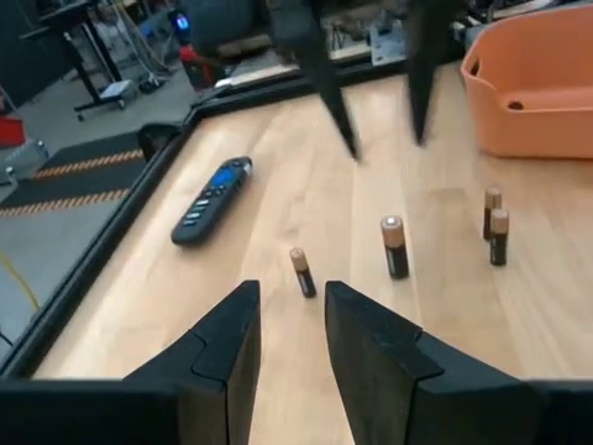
[request] Depth ordering question: point <373, 338> in front of point <47, 214> relative to the camera? Write 1 for yes and 0 for no.
[reply] 1
[request] Give the depth of point <374, 355> relative to the camera. No need to be exact.
[reply] Around 7 cm.
[request] Depth estimate for point <315, 108>, please. No need to be exact.
[reply] Around 56 cm.
[request] How far do you reckon point <47, 214> is from point <71, 234>? No need to be exact.
[reply] Around 45 cm.
